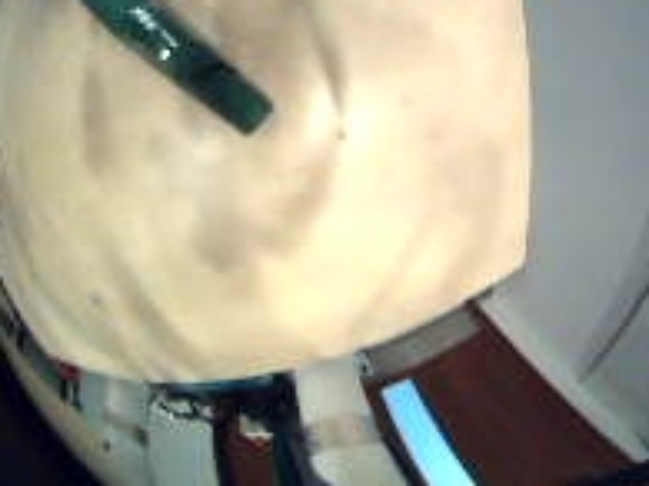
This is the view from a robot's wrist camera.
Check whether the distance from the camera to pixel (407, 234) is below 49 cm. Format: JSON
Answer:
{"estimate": true}
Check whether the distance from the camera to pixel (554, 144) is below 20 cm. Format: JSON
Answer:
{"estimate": false}
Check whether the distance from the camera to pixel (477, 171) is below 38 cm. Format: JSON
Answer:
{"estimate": true}
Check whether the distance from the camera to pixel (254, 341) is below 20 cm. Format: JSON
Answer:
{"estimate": false}
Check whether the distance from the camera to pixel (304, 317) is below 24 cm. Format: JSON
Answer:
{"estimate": false}
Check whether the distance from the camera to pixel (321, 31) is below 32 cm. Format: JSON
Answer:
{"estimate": true}
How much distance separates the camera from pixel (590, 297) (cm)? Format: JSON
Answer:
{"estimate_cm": 59.8}
